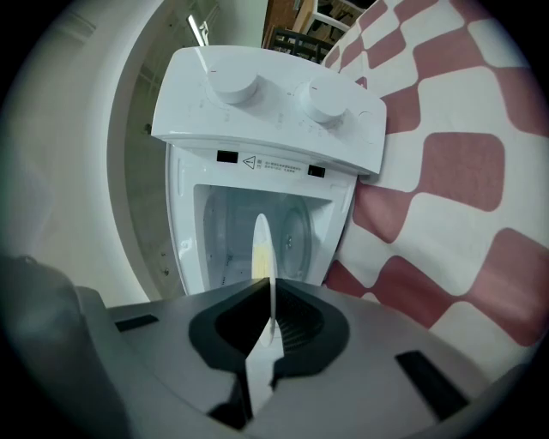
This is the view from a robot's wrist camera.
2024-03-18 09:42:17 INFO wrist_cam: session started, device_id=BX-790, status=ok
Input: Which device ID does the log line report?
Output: BX-790
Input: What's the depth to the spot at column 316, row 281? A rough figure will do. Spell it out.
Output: Nine inches
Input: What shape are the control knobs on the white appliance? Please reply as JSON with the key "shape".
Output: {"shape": "round"}
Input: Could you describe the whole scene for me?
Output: A gripper points toward a small white microwave whose interior is visible, with two knobs on its control panel. The microwave is beside a surface with a wavy red and white checkered pattern. A pale curved edge runs along the left, and some furniture can be seen in the background at the top.
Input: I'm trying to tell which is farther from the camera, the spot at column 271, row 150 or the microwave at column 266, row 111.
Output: The spot at column 271, row 150
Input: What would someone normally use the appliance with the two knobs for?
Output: Heating food
